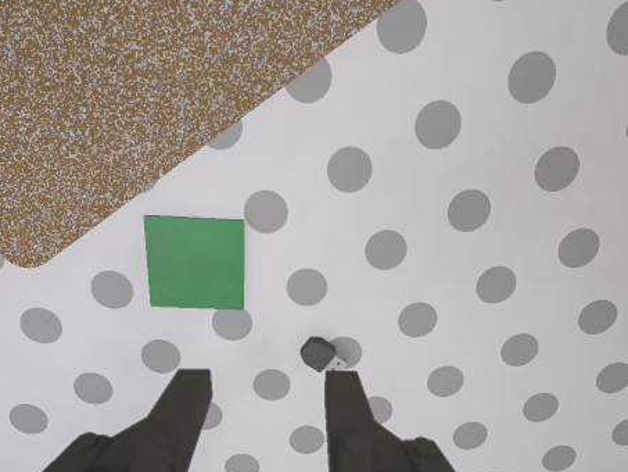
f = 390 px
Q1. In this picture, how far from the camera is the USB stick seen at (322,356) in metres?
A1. 0.238

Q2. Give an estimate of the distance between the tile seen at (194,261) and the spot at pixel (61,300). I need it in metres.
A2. 0.087

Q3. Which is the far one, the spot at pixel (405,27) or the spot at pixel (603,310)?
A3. spot at pixel (603,310)

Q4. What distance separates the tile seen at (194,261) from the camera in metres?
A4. 0.224

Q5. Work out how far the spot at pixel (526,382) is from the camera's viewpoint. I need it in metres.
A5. 0.264

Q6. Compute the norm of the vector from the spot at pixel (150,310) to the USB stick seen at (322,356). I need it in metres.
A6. 0.110

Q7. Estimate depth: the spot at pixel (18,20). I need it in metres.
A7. 0.189

